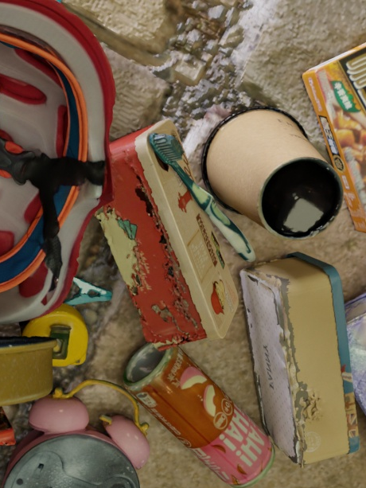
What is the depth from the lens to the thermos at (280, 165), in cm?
57.1
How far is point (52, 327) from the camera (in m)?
0.596
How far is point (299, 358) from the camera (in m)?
0.595
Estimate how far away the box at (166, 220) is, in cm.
58.0
